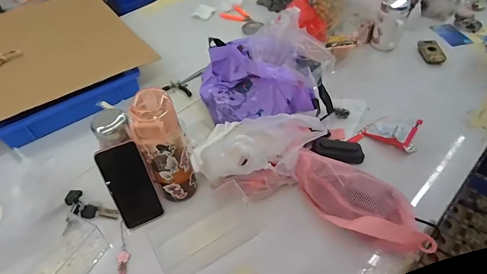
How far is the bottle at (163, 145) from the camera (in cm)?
57.5
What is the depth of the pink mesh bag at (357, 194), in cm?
57.7
